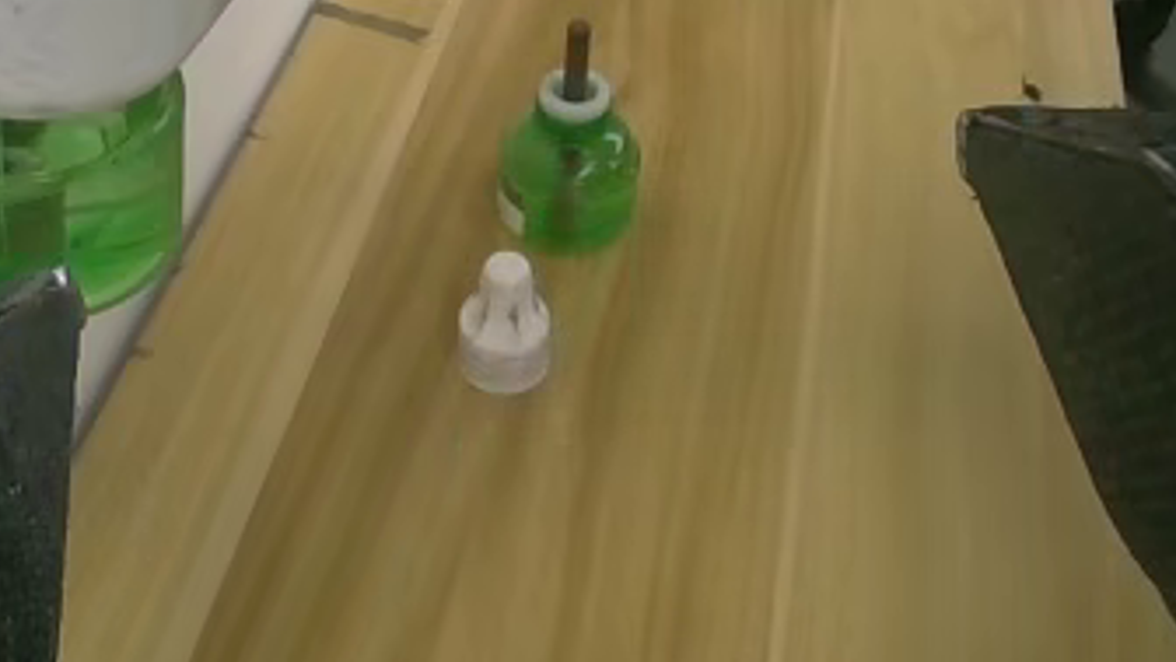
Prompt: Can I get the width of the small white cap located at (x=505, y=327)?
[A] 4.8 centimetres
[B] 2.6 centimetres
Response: [B]

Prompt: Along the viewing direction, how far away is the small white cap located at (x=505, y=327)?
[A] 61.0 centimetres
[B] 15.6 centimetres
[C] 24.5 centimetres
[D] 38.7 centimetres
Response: [D]

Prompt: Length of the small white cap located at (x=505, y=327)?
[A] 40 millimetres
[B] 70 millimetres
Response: [A]

